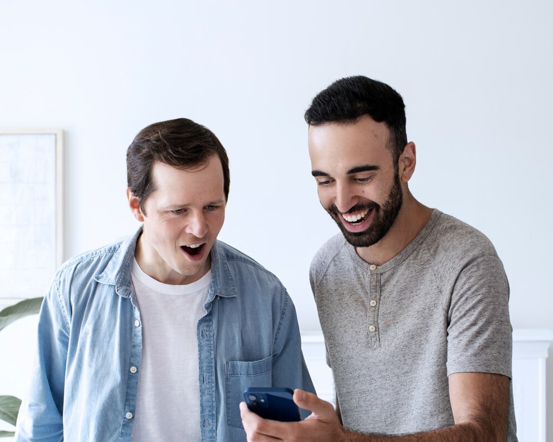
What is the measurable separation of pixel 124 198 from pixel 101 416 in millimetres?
1777

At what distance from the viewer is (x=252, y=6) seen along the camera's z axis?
325 centimetres

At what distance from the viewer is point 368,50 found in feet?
10.6

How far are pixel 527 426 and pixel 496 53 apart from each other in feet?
4.42

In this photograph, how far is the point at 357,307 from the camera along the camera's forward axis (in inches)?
61.4

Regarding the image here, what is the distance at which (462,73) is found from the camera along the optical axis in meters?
3.19

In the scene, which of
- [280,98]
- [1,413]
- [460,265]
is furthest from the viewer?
[280,98]

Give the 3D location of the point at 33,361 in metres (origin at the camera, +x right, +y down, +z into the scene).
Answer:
(-0.45, 0.26, 1.66)

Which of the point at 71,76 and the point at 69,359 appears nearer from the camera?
the point at 69,359

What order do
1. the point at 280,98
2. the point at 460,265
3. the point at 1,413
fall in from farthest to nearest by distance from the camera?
the point at 280,98, the point at 1,413, the point at 460,265

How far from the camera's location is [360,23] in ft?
10.6

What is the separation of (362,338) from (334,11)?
1.96 m

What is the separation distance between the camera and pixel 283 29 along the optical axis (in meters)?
3.24

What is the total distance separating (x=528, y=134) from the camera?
10.4ft

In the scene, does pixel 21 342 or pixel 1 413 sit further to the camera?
pixel 21 342

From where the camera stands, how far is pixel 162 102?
3289mm

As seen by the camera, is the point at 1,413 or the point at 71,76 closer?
the point at 1,413

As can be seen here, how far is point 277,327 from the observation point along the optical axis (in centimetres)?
167

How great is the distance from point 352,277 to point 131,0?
2.06m

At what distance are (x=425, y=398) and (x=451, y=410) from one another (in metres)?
0.05

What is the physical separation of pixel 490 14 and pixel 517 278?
3.25ft

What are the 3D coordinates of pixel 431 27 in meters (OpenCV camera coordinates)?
(0.58, -0.72, 3.20)

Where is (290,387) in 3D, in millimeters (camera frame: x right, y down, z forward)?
(28, 321, 1691)
